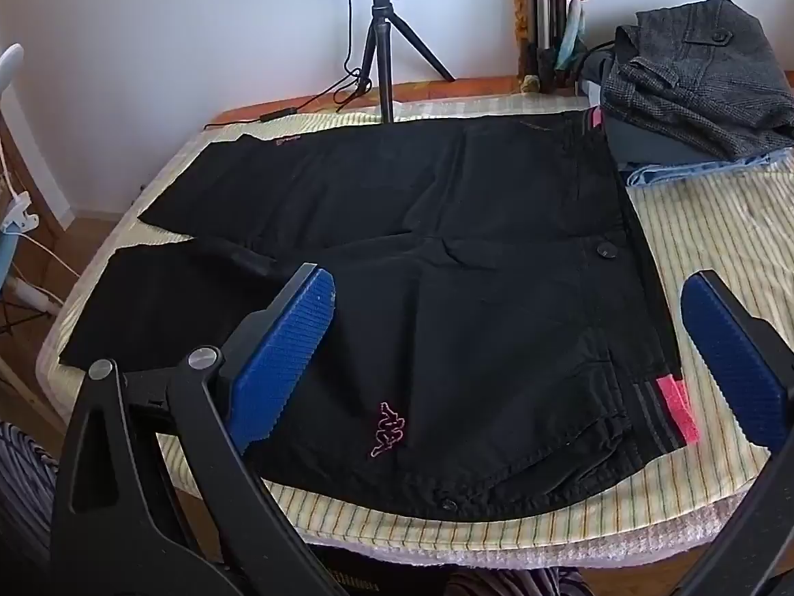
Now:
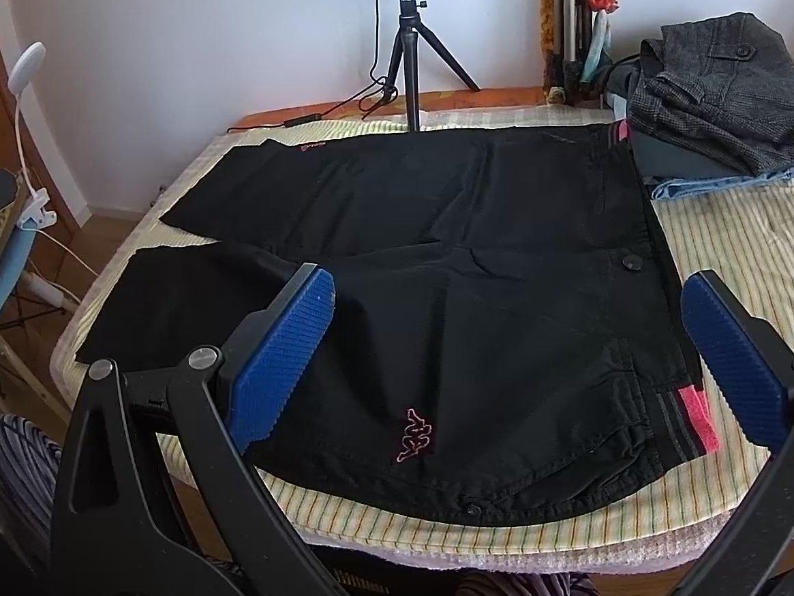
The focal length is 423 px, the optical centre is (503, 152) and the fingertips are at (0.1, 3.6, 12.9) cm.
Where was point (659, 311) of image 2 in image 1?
[635, 299]
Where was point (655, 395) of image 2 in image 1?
[633, 386]
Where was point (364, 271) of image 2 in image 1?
[338, 263]
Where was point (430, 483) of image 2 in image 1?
[404, 478]
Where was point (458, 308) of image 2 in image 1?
[431, 299]
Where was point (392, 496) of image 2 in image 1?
[366, 491]
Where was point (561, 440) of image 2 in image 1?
[537, 432]
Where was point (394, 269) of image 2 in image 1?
[366, 260]
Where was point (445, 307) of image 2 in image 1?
[418, 298]
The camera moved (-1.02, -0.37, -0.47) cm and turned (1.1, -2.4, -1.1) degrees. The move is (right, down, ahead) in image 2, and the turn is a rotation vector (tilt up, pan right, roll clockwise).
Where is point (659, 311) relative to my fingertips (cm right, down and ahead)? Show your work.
Match in image 1: (635, 299)
Lens distortion: too large to triangulate
Depth by eye ≈ 30.1 cm
Right of the camera ≈ 12.3 cm
Down from the camera ≈ 12.5 cm
Offset = (right, down, depth) − fingertips = (12.3, 12.5, 30.1) − (0.1, 3.6, 12.9) = (12.2, 8.9, 17.2) cm
Between the fingers? no
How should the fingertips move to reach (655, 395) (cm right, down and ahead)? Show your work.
Match in image 1: (633, 386)
Lens distortion: too large to triangulate
Depth by eye ≈ 24.0 cm
Right of the camera ≈ 10.4 cm
Down from the camera ≈ 16.6 cm
Offset = (right, down, depth) − fingertips = (10.4, 16.6, 24.0) − (0.1, 3.6, 12.9) = (10.3, 13.0, 11.1) cm
Between the fingers? no
